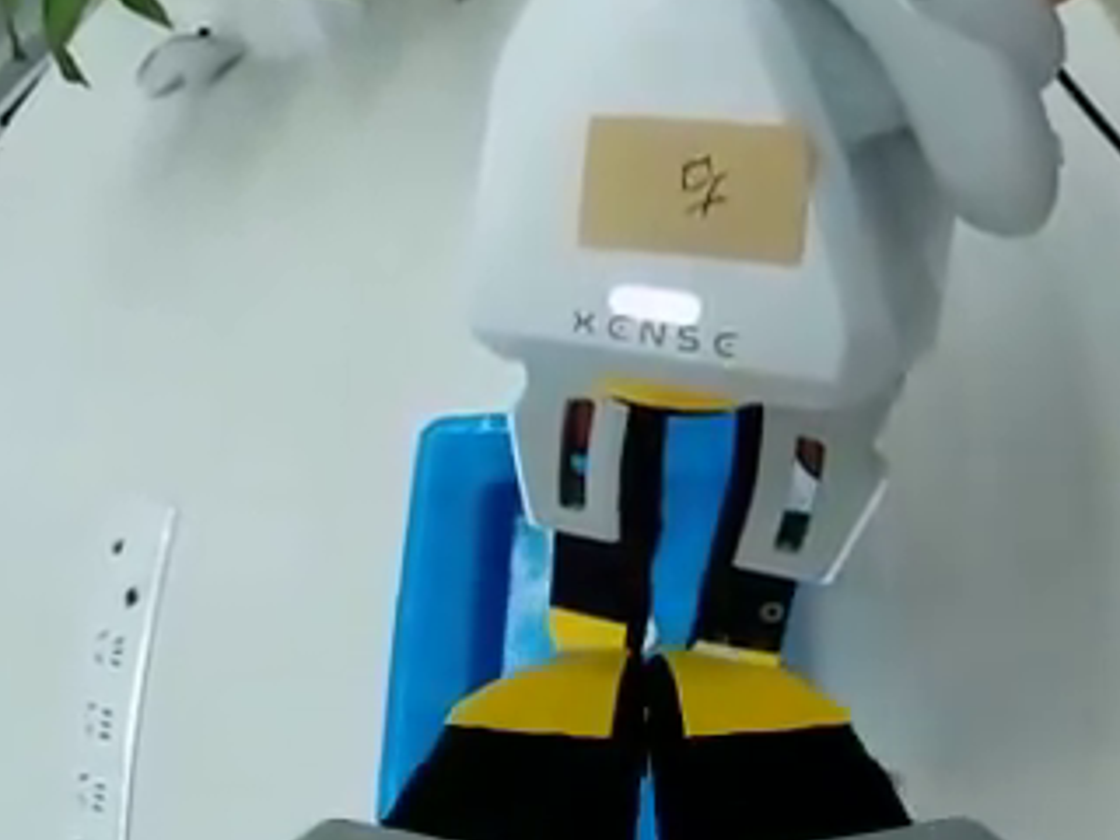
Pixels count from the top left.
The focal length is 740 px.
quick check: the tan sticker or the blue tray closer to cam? The tan sticker
